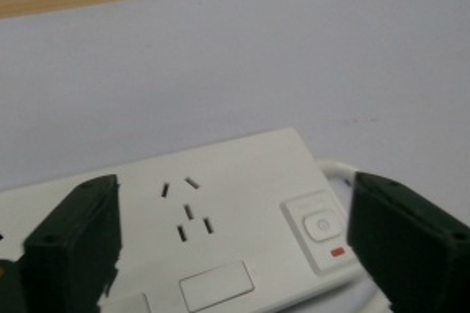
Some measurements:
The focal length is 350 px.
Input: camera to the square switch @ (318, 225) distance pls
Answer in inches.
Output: Approximately 6.5 inches.
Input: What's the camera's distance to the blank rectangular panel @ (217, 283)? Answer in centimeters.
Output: Approximately 14.6 centimeters.
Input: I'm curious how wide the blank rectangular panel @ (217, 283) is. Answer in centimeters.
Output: Approximately 1.4 centimeters.
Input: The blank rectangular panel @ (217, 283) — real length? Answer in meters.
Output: Approximately 0.028 meters.
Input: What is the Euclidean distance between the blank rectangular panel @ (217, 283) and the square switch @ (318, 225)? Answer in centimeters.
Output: Approximately 5.7 centimeters.
